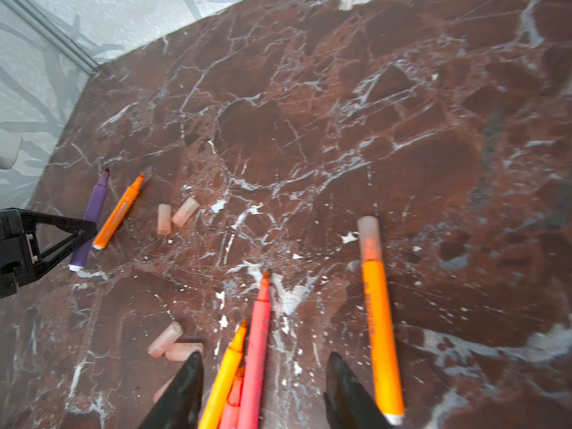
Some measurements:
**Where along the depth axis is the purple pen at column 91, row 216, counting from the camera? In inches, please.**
Around 11.3 in.

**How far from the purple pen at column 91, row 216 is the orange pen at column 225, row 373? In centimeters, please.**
Best guess: 23.3 cm.

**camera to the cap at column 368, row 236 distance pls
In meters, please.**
0.216 m from the camera.

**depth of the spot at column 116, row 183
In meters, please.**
Somewhere near 0.407 m.

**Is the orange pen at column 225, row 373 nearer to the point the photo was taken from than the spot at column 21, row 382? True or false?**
True.

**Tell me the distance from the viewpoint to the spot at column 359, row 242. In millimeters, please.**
About 229 mm from the camera.

